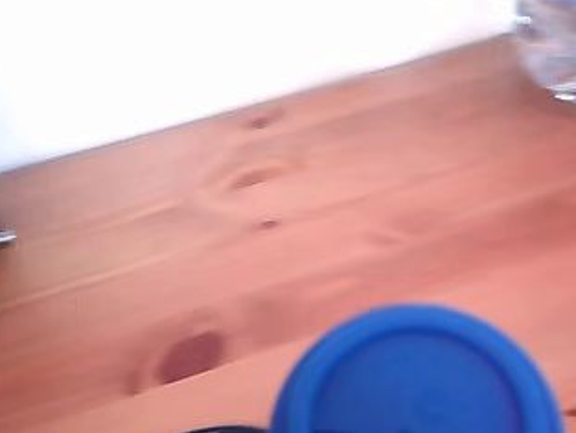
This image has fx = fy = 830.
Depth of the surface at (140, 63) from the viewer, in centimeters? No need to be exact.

56

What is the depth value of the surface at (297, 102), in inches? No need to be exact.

23

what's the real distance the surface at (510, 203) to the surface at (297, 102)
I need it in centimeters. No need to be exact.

19

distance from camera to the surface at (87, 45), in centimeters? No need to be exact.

55

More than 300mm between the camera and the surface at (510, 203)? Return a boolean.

true

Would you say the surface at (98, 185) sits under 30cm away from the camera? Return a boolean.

false

